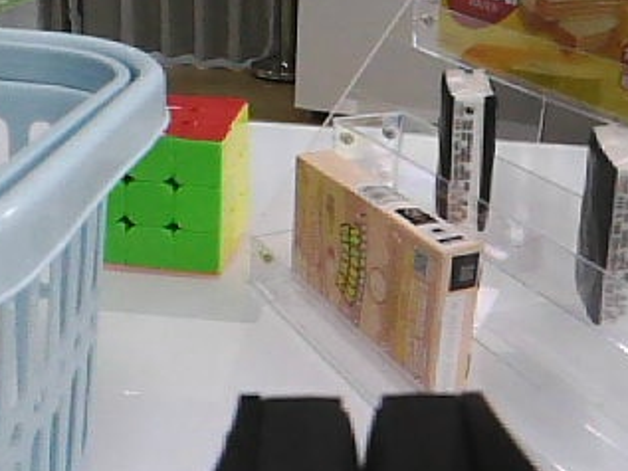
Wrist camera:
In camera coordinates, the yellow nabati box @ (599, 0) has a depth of 46.3 cm.
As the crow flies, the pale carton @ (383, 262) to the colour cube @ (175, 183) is 15.5 cm.
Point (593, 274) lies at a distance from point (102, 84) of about 21.7 cm.
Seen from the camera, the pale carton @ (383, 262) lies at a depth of 50.2 cm.
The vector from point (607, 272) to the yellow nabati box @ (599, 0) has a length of 14.1 cm.
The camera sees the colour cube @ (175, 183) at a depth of 59.0 cm.
